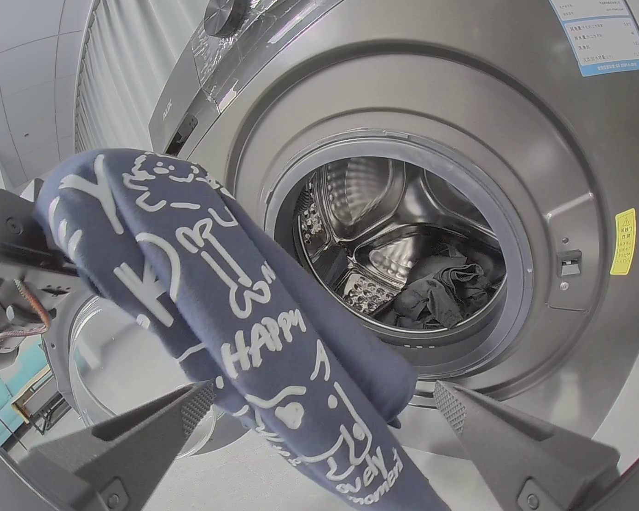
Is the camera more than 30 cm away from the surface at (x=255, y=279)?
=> no
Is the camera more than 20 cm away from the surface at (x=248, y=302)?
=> no
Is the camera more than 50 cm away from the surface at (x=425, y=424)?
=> no
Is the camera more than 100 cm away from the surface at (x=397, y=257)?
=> no
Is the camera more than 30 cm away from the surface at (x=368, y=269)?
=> yes
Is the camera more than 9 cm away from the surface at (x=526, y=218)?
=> yes
